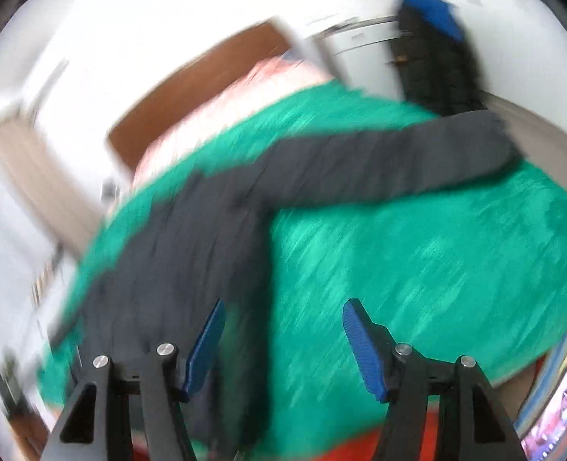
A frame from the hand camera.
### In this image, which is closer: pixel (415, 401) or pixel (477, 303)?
Pixel (415, 401).

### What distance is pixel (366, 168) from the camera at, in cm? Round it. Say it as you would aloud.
Twenty-six centimetres.

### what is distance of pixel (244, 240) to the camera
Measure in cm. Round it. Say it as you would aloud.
Twenty-five centimetres.

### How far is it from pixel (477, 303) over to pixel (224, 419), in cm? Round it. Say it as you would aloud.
Twenty-one centimetres.

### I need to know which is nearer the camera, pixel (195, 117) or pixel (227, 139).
Pixel (227, 139).

